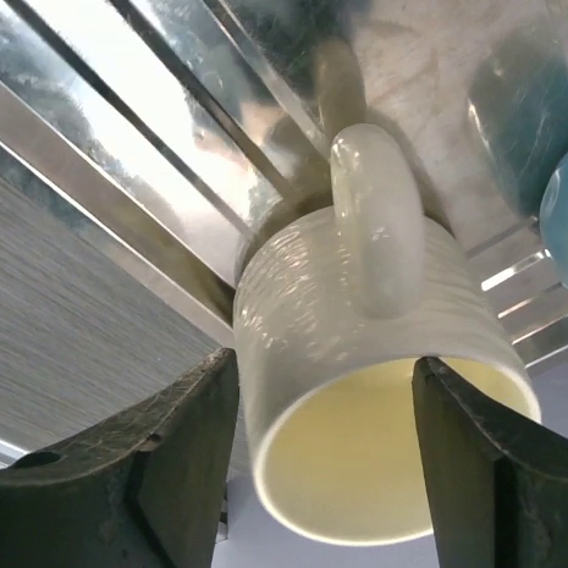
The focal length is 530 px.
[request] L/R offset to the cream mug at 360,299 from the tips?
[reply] Right: 0.01 meters
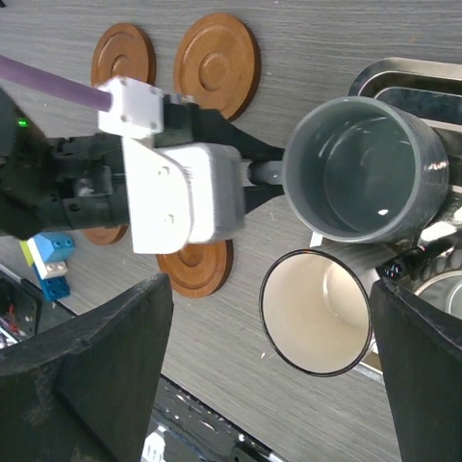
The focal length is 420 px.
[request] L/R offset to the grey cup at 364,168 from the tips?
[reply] Right: 0.07 meters
